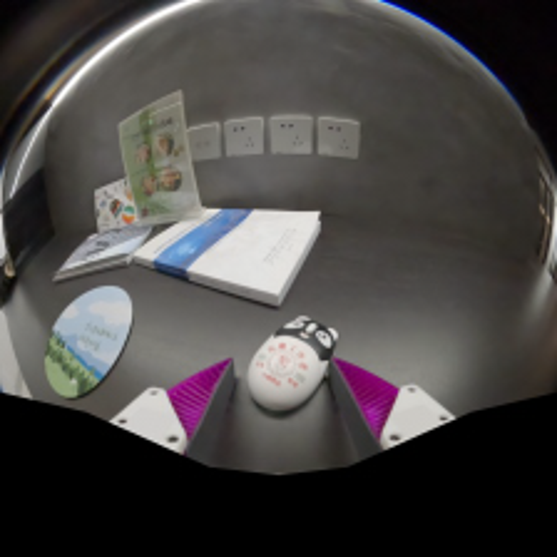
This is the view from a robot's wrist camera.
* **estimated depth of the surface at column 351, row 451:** 124 mm
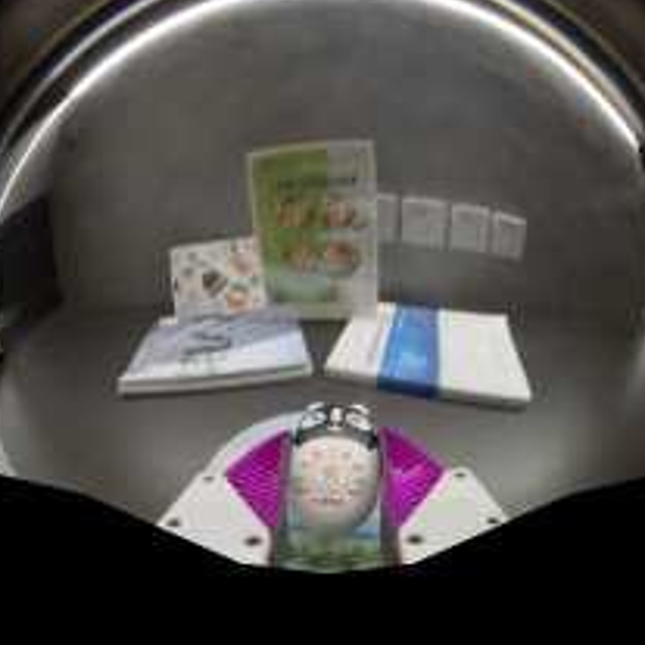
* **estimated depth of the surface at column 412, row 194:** 459 mm
